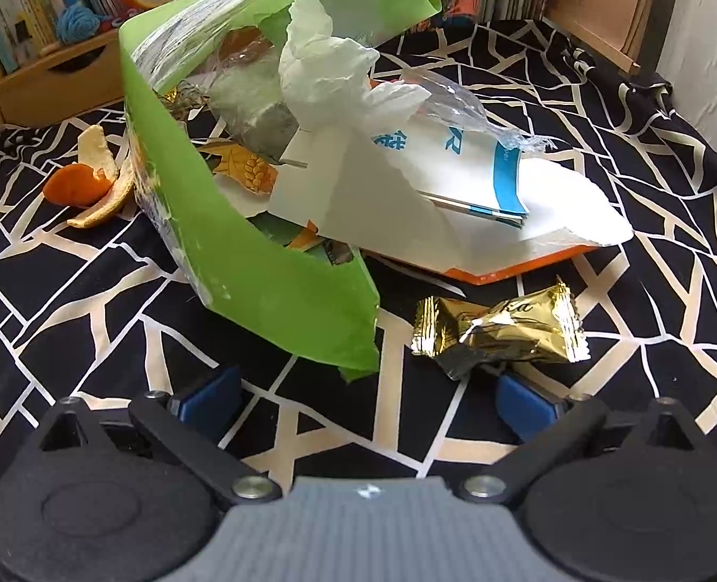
the surface at (648,473) camera depth	5.0 centimeters
the surface at (586,387) vs the surface at (504,1) closest	the surface at (586,387)
the surface at (648,473)–the surface at (493,291) distance	13.4 centimeters
the surface at (570,378) z-depth	14.8 centimeters
the surface at (493,291) depth	18.0 centimeters
sensor-to-surface at (49,92) distance	29.8 centimeters
